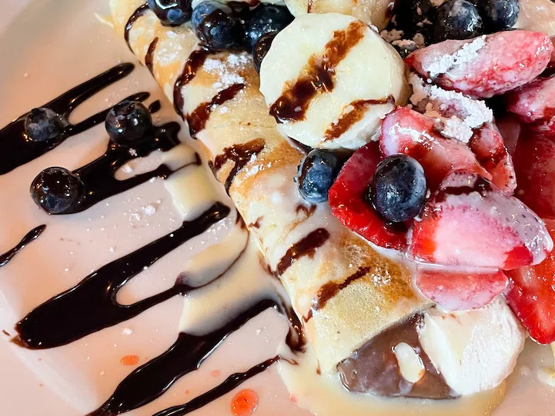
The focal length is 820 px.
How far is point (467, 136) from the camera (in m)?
0.189
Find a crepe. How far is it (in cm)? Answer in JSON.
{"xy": [266, 180], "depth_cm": 21.0}
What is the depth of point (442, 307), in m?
0.187
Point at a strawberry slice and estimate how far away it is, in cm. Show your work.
Position in the image: (484, 62)
Endpoints: (412, 68), (553, 53)
Apparent size = √((553 - 412)² + (68 - 53)²) = 142 px
Real size ≈ 3.4 cm
Distance from the camera = focal length · real size / apparent size = 820 · 3.4 / 142 = 19.6 cm
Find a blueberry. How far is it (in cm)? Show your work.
Position in the image: (398, 188)
Endpoints: (394, 221), (402, 155)
Apparent size = √((402 - 394)² + (221 - 155)²) = 66 px
Real size ≈ 1.5 cm
Distance from the camera = focal length · real size / apparent size = 820 · 1.5 / 66 = 18.6 cm
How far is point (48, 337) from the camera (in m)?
0.195
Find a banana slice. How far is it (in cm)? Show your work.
Position in the image: (332, 81)
Endpoints: (259, 69), (407, 93)
Apparent size = √((407 - 259)² + (93 - 69)²) = 150 px
Real size ≈ 3.6 cm
Distance from the camera = focal length · real size / apparent size = 820 · 3.6 / 150 = 19.7 cm
